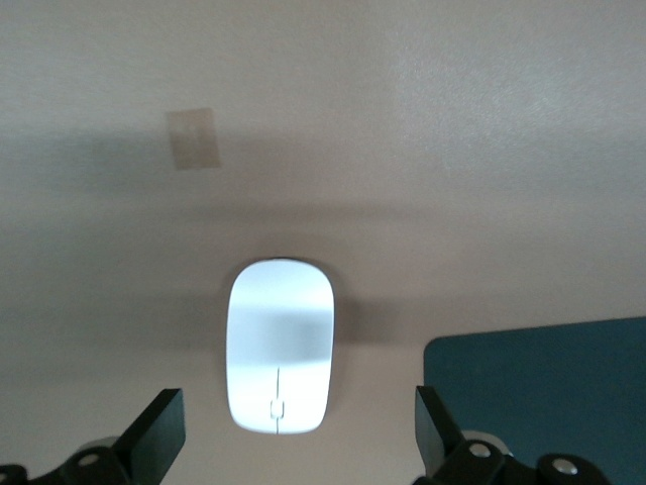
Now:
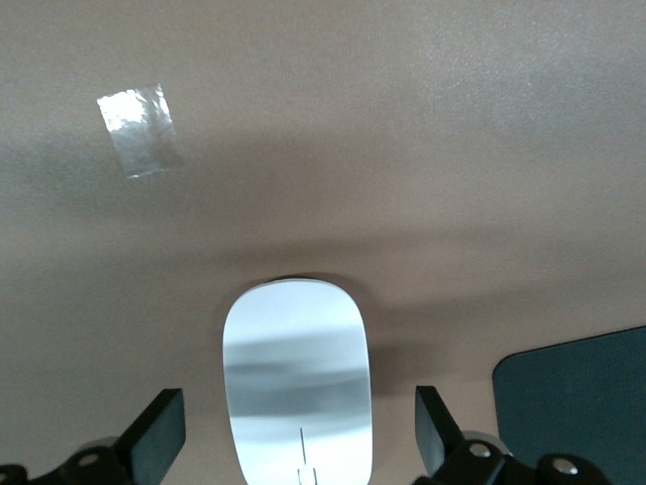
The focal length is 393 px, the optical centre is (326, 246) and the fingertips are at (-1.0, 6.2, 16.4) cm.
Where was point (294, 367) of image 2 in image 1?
[281, 325]
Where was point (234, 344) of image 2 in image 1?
[238, 305]
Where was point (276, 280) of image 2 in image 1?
[274, 258]
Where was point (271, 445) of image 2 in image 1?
[253, 376]
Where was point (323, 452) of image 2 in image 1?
[292, 389]
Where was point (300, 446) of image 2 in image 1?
[275, 381]
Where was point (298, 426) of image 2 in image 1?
[277, 366]
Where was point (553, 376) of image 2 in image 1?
[468, 357]
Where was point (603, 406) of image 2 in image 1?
[502, 385]
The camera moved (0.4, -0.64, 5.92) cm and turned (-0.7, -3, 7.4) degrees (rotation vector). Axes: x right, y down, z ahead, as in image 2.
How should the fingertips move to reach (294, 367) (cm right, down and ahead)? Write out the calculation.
In image 1: (281, 325)
Lens distortion: small
Without the rotation = (281, 325) rotated by (0.7, 3, -7.4) degrees = (312, 324)
Parallax in y = 324 − 367 = -43 px
Pixels from centre = 324 − 246 = 78 px
Depth = (focal length × move down − pixels from centre × move ahead) / parallax = (393 × (-0.64) − 78 × 5.92) / (-43) = (-251.52 − 461.76) / (-43) = -713.28 / (-43) = 16.6 cm
Right of the camera = (x − centre x) × depth / focal length = (294 − 326) × 16.6 / 393 = -1.4 cm
Down from the camera = (y − centre y) × depth / focal length = (367 − 246) × 16.6 / 393 = 5.1 cm
From the fingertips = (right, down, depth) − fingertips = (-1.4, 5.1, 16.6) − (-1.0, 6.2, 16.4) = (-0.4, -1.1, 0.2) cm
Between the fingers? maybe
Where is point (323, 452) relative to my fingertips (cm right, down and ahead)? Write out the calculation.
In image 1: (292, 389)
Lens distortion: small
Without the rotation = (292, 389) rotated by (0.7, 3, -7.4) degrees = (331, 385)
Parallax in y = 385 − 452 = -67 px
Pixels from centre = 385 − 246 = 139 px
Depth = (focal length × move down − pixels from centre × move ahead) / parallax = (393 × (-0.64) − 139 × 5.92) / (-67) = (-251.52 − 822.88) / (-67) = -1074.4 / (-67) = 16.0 cm
Right of the camera = (x − centre x) × depth / focal length = (323 − 326) × 16.0 / 393 = -0.1 cm
Down from the camera = (y − centre y) × depth / focal length = (452 − 246) × 16.0 / 393 = 8.4 cm
From the fingertips = (right, down, depth) − fingertips = (-0.1, 8.4, 16.0) − (-1.0, 6.2, 16.4) = (0.9, 2.2, -0.4) cm
Between the fingers? no
